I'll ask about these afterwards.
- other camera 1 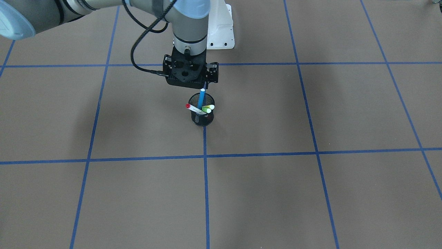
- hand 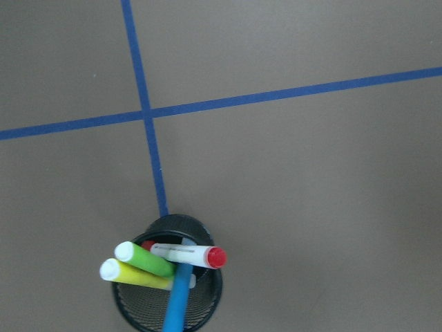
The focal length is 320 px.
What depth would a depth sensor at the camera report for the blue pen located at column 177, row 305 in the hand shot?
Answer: Around 10.7 in
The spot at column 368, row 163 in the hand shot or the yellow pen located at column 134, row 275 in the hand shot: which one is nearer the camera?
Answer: The yellow pen located at column 134, row 275 in the hand shot
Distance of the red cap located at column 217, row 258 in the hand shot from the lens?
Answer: Around 9.0 in
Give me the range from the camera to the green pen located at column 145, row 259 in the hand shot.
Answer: Around 10.2 in
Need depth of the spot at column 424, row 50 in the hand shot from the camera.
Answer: Around 14.3 in
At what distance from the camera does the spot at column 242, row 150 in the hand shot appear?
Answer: Around 14.0 in
